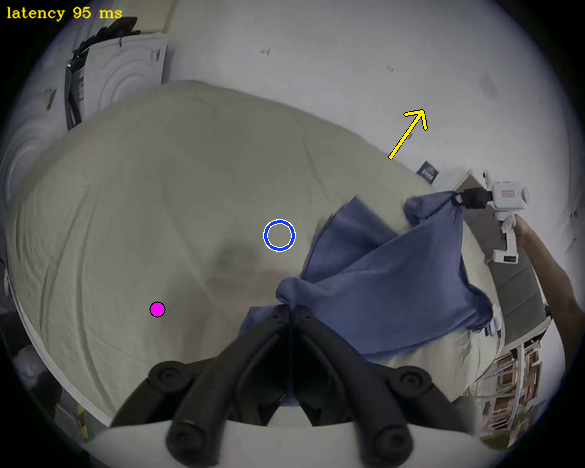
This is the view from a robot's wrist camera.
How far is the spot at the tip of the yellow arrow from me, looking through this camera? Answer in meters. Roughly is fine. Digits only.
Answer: 0.67
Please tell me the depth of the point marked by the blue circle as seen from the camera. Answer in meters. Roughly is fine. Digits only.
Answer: 0.22
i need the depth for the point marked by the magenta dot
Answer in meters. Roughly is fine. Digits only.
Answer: 0.12
